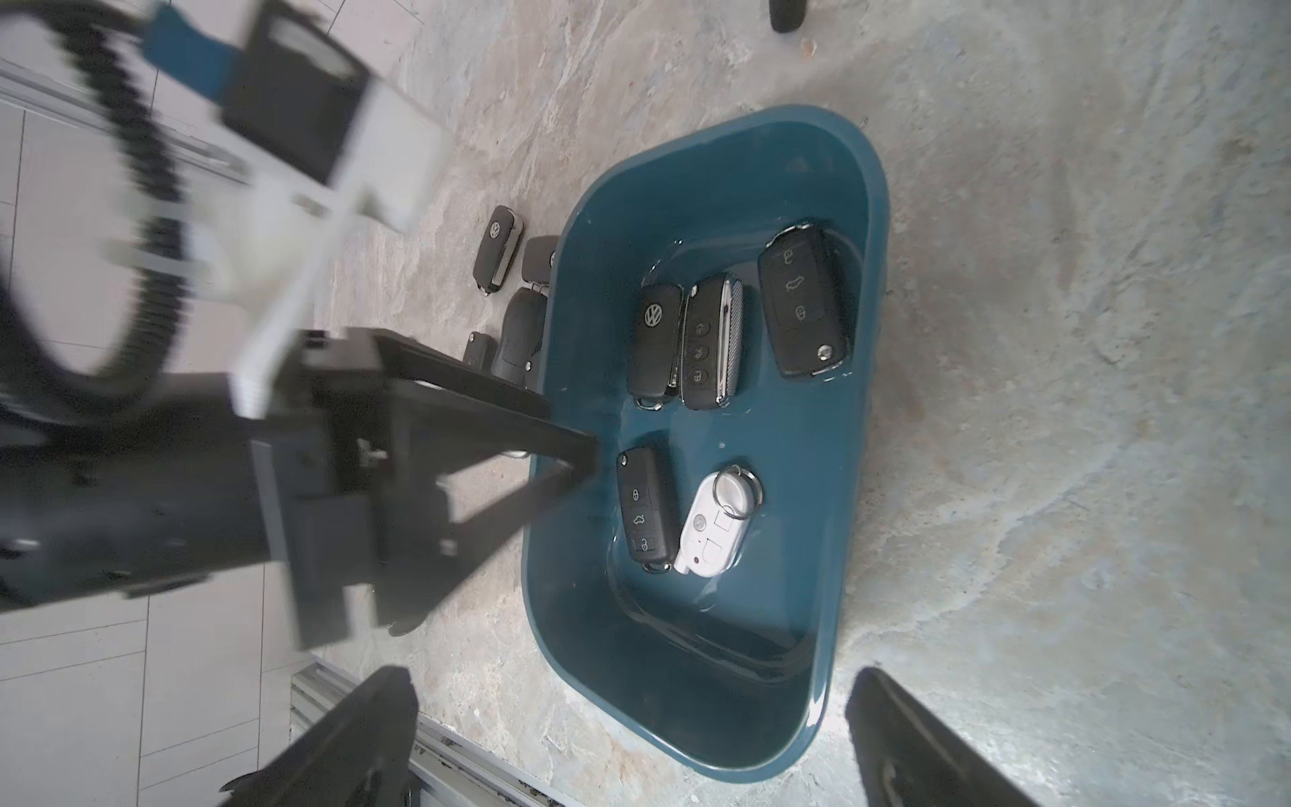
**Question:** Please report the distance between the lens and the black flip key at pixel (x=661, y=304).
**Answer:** 26.0cm, roughly.

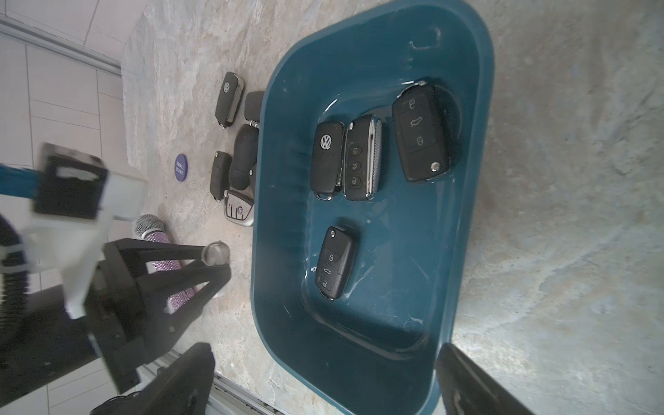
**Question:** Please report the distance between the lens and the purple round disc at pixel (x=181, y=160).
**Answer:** 45.8cm, roughly.

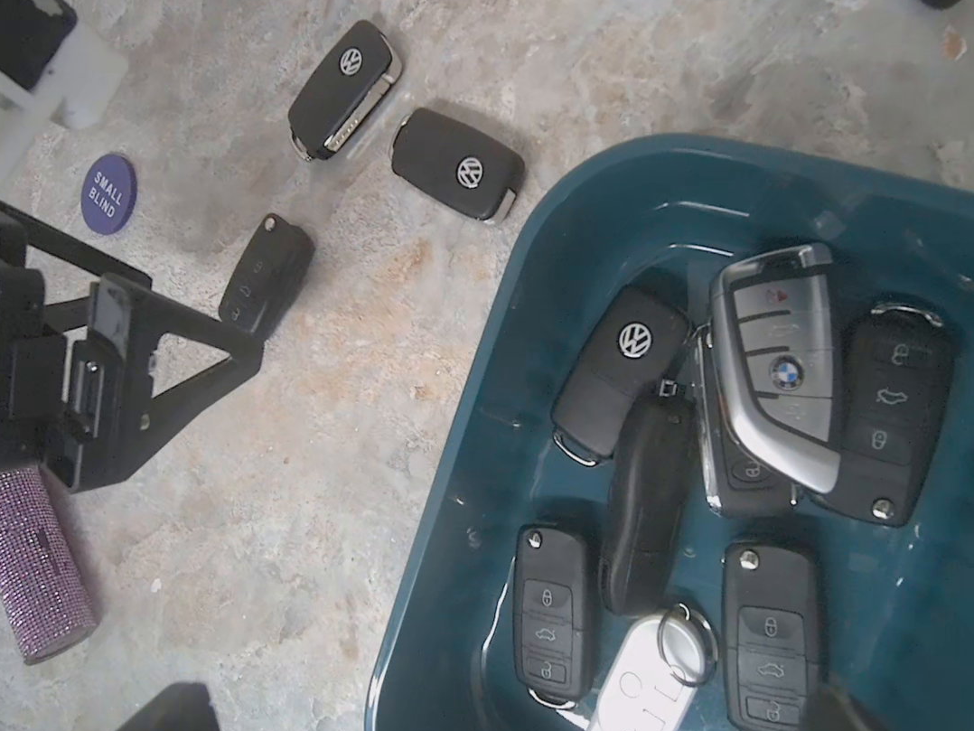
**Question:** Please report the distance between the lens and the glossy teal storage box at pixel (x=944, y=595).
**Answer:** 19.0cm, roughly.

